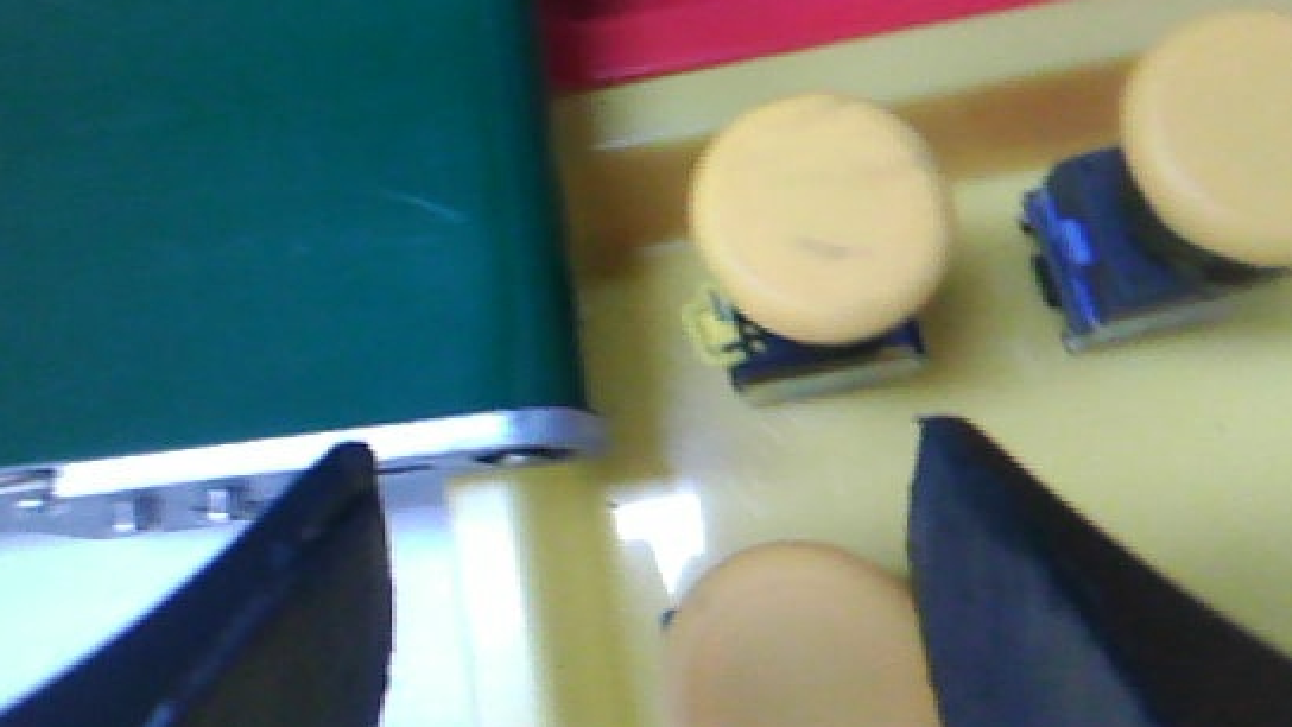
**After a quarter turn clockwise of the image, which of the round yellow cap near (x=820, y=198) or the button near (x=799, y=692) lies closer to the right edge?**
The round yellow cap

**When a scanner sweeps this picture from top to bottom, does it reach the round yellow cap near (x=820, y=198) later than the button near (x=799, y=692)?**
No

